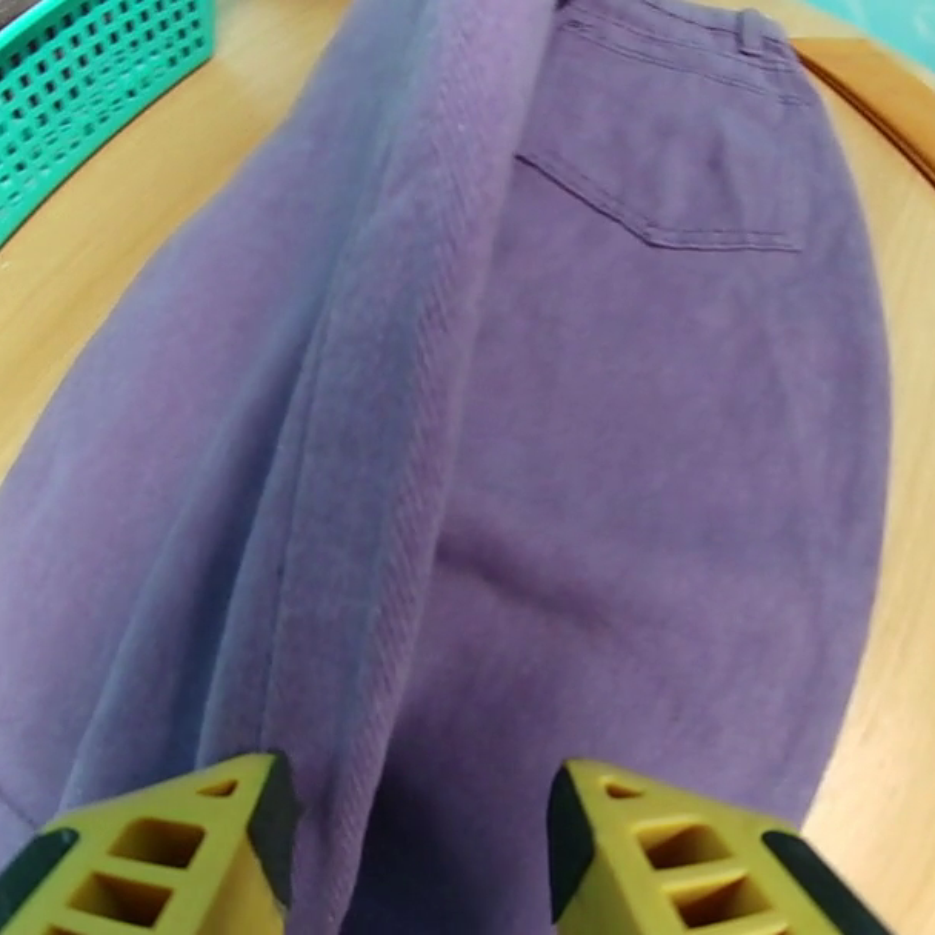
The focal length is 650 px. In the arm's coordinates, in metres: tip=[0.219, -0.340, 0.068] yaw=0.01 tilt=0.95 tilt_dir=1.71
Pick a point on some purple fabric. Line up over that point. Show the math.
Purple fabric: pixel (531, 482)
Where the gripper would land: (480, 780)
Offset right in the image ≈ 0.016 m
Offset up in the image ≈ 0.075 m
Image right, in the arm's axes = (cos(yaw), sin(yaw)) = (cos(0.01), sin(0.01)) = (1.000, 0.010)
Image up, in the arm's axes = (-sin(yaw), cos(yaw)) = (-0.010, 1.000)
Move = offset right × image right + offset up × image up = 0.016 × (1.000, 0.010) + 0.075 × (-0.010, 1.000) = (0.015, 0.075) m
Goal = tip + move = (0.219, -0.340) + (0.015, 0.075) = (0.234, -0.265) m
Length of the move = √(0.015² + 0.075²) = 0.076 m
Already lined up (within 0.02 m)? 0.076 ≥ 0.02, so no
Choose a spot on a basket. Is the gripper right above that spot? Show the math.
Basket: pixel (17, 119)
Where the gripper would land: (480, 780)
Offset right in the image ≈ -0.196 m
Offset up in the image ≈ 0.252 m
Image right, in the arm's axes = (cos(yaw), sin(yaw)) = (cos(0.01), sin(0.01)) = (1.000, 0.010)
Image up, in the arm's axes = (-sin(yaw), cos(yaw)) = (-0.010, 1.000)
Move = offset right × image right + offset up × image up = -0.196 × (1.000, 0.010) + 0.252 × (-0.010, 1.000) = (-0.199, 0.250) m
Goal = tip + move = (0.219, -0.340) + (-0.199, 0.250) = (0.020, -0.090) m
Length of the move = √((-0.199)² + 0.250²) = 0.320 m
Lined up (within 0.02 m)? 0.320 ≥ 0.02, so no
